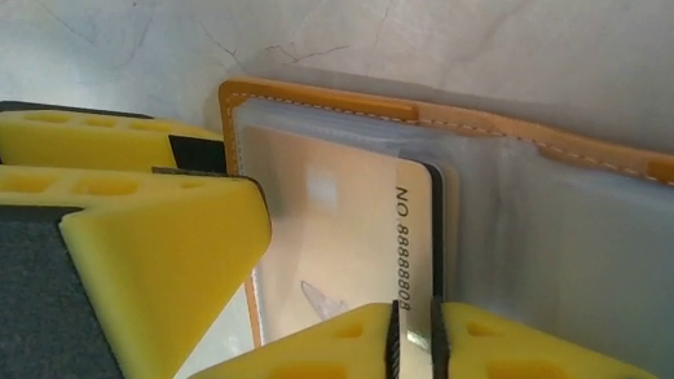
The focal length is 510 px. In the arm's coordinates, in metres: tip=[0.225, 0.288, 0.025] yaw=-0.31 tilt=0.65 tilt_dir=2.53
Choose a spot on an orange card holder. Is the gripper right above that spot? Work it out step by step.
Orange card holder: at (581, 159)
Spot straight below the gripper: (427, 318)
Error right in the image ≈ 0.023 m
Error up in the image ≈ 0.033 m
Image right, in the arm's axes = (cos(yaw), sin(yaw)) = (cos(-0.31), sin(-0.31)) = (0.952, -0.305)
Image up, in the arm's axes = (-sin(yaw), cos(yaw)) = (0.305, 0.952)
Move = error right × image right + error up × image up = 0.023 × (0.952, -0.305) + 0.033 × (0.305, 0.952) = (0.032, 0.024) m
Target = tip + move = (0.225, 0.288) + (0.032, 0.024) = (0.257, 0.312) m
Length of the move = √(0.032² + 0.024²) = 0.040 m
Lined up (within 0.02 m)? 0.040 ≥ 0.02, so no
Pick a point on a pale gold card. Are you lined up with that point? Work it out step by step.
Pale gold card: at (335, 214)
Spot straight below the gripper: (427, 318)
Error right in the image ≈ -0.023 m
Error up in the image ≈ 0.016 m
Image right, in the arm's axes = (cos(yaw), sin(yaw)) = (cos(-0.31), sin(-0.31)) = (0.952, -0.305)
Image up, in the arm's axes = (-sin(yaw), cos(yaw)) = (0.305, 0.952)
Move = error right × image right + error up × image up = -0.023 × (0.952, -0.305) + 0.016 × (0.305, 0.952) = (-0.017, 0.022) m
Target = tip + move = (0.225, 0.288) + (-0.017, 0.022) = (0.208, 0.310) m
Length of the move = √((-0.017)² + 0.022²) = 0.028 m
Lined up (within 0.02 m)? 0.028 ≥ 0.02, so no
